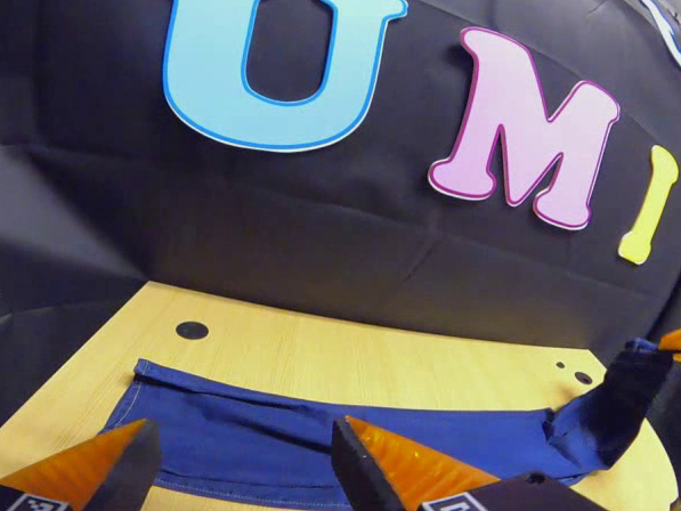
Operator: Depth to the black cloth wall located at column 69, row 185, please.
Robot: About 0.486 m
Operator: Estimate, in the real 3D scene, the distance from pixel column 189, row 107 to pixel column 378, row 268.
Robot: About 0.409 m
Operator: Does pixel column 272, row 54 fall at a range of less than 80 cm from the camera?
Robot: Yes
